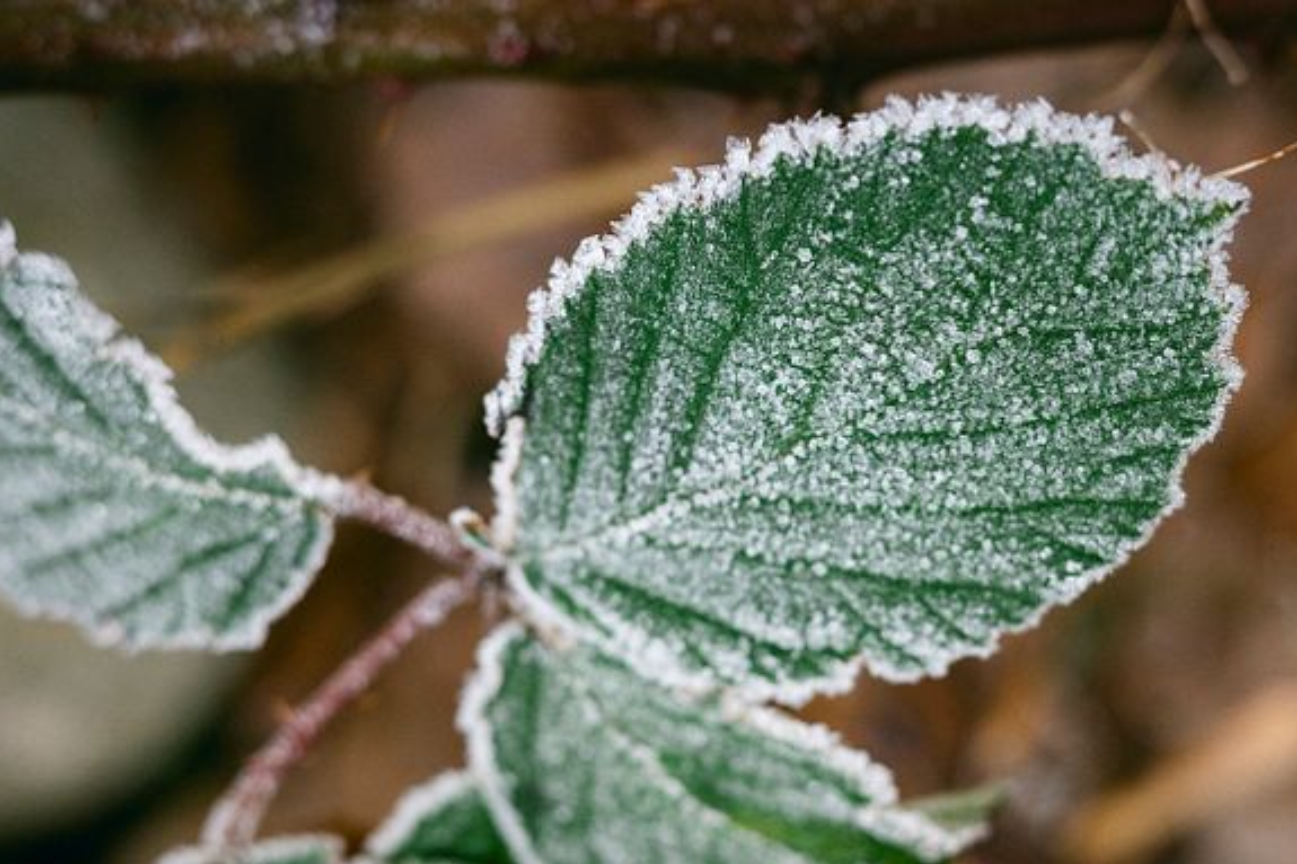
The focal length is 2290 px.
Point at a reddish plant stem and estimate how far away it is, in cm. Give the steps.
Position in the image: (323, 709)
Edge pixels: (201, 842), (472, 569)
Apparent span = sqrt((472 - 201)**2 + (842 - 569)**2) = 385 px
True span ~ 2.4 cm
Distance = focal length * true span / apparent span = 2290 * 2.4 / 385 = 14.3 cm
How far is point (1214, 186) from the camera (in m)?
0.115
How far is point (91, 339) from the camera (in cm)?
12.6
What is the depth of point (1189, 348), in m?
0.117
